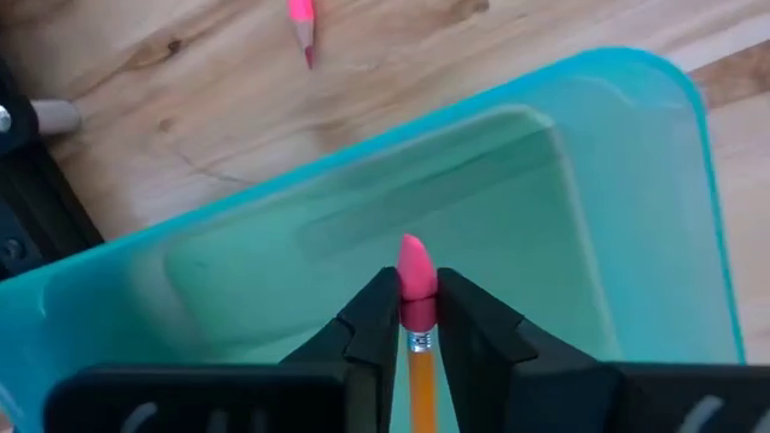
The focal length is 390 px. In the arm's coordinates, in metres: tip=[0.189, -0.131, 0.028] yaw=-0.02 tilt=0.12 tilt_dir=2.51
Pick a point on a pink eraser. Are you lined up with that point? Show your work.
Pink eraser: at (415, 268)
Going straight down, the gripper lands at: (423, 288)
Offset right in the picture ~ -0.002 m
Offset up in the picture ~ 0.009 m
Picture right, in the arm's axes = (cos(yaw), sin(yaw)) = (cos(-0.02), sin(-0.02)) = (1.000, -0.020)
Picture up, in the arm's axes = (-sin(yaw), cos(yaw)) = (0.020, 1.000)
Move = offset right * picture right + offset up * picture up = -0.002 * (1.000, -0.020) + 0.009 * (0.020, 1.000) = (-0.002, 0.009) m
Target = tip + move = (0.189, -0.131) + (-0.002, 0.009) = (0.187, -0.122) m
Distance to move = sqrt((-0.002)**2 + 0.009**2) = 0.009 m
Lined up (within 0.02 m)? 0.009 < 0.02, so yes
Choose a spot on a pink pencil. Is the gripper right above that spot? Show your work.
Pink pencil: at (306, 25)
Going straight down, the gripper lands at: (423, 288)
Offset right in the picture ~ -0.045 m
Offset up in the picture ~ 0.077 m
Picture right, in the arm's axes = (cos(yaw), sin(yaw)) = (cos(-0.02), sin(-0.02)) = (1.000, -0.020)
Picture up, in the arm's axes = (-sin(yaw), cos(yaw)) = (0.020, 1.000)
Move = offset right * picture right + offset up * picture up = -0.045 * (1.000, -0.020) + 0.077 * (0.020, 1.000) = (-0.043, 0.078) m
Target = tip + move = (0.189, -0.131) + (-0.043, 0.078) = (0.146, -0.053) m
Distance to move = sqrt((-0.043)**2 + 0.078**2) = 0.089 m
Lined up (within 0.02 m)? 0.089 >= 0.02, so no
